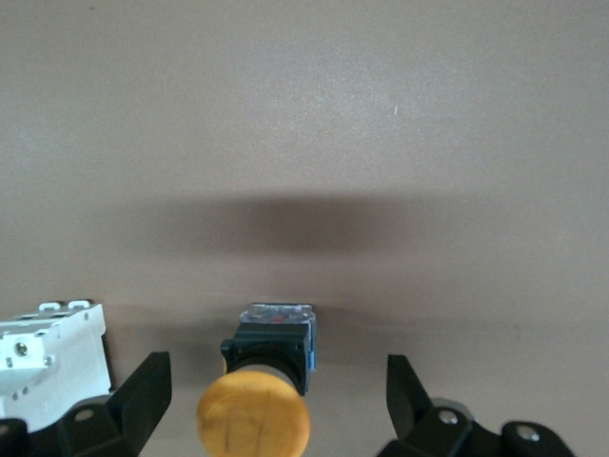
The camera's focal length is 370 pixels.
Query: depth of the spot at (283, 346)
Round it.
Result: 15cm.
Query: What depth does the camera see the spot at (438, 81) at? Round it.
Result: 17cm.
Query: Can you estimate how far the spot at (438, 81) is from the spot at (363, 284)? Round it.
Result: 10cm.
